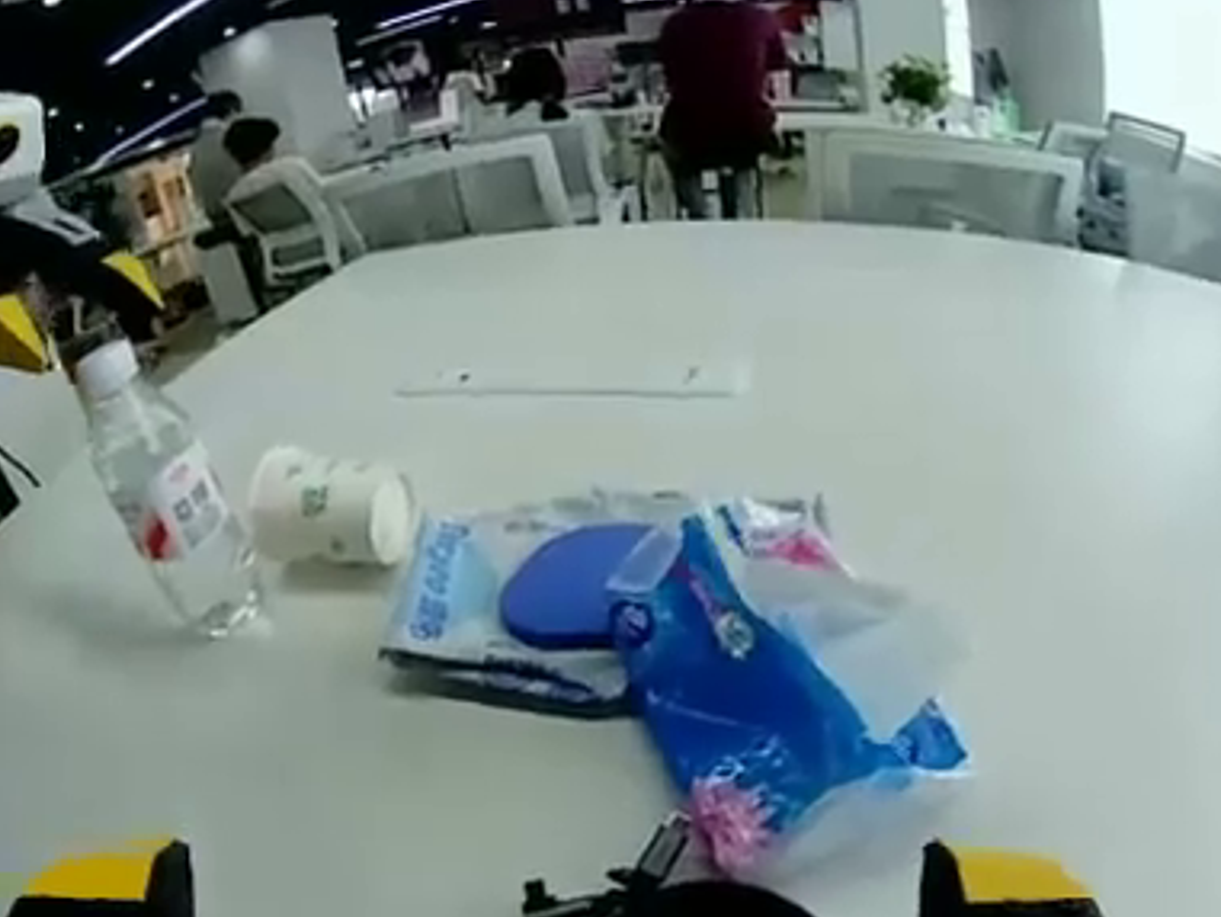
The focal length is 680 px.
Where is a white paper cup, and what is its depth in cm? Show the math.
Position in the image: (315, 508)
Edges: (329, 559), (336, 460)
Apparent span = sqrt((336 - 329)^2 + (559 - 460)^2) = 99 px
Actual span: about 5.8 cm
Distance from the camera = focal length * actual span / apparent span = 680 * 5.8 / 99 = 39.8 cm
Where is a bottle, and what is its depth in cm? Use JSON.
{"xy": [152, 466], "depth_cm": 31.1}
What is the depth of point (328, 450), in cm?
54.7
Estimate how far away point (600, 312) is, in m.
0.690
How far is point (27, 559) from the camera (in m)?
0.532
